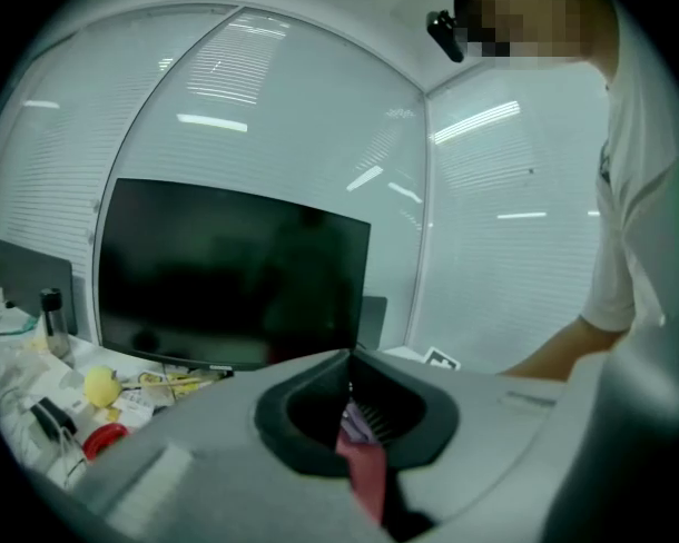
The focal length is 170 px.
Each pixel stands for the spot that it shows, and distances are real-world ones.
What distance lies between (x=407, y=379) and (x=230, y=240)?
14.12 inches

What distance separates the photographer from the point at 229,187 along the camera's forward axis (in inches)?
16.66

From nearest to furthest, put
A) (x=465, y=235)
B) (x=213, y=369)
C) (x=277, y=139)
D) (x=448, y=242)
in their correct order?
(x=213, y=369) < (x=277, y=139) < (x=465, y=235) < (x=448, y=242)

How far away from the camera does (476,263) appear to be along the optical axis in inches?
22.80

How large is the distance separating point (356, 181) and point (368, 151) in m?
0.168

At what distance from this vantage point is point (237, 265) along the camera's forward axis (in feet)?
1.010

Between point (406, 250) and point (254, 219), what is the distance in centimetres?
66.0

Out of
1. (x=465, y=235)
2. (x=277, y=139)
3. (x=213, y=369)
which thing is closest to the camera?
(x=213, y=369)

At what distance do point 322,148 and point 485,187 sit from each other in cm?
70.3

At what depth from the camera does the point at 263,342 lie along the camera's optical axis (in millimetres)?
332

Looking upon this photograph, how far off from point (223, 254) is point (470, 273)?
840 millimetres

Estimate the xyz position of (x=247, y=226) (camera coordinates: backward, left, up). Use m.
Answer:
(-0.313, 0.187, 0.092)

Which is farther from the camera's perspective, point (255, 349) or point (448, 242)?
point (448, 242)

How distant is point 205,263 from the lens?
0.281m

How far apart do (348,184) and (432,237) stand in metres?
0.498

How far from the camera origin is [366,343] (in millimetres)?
645

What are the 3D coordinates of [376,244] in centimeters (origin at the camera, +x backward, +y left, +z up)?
(-67.5, -15.3, 11.2)

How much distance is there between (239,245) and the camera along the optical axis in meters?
0.308

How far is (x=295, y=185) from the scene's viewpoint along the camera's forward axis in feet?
1.674

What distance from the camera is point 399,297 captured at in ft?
2.496

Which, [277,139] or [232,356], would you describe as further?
[277,139]

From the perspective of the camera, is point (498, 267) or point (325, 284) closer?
point (325, 284)

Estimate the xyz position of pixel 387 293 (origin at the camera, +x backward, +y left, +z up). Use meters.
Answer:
(-0.727, -0.215, -0.097)
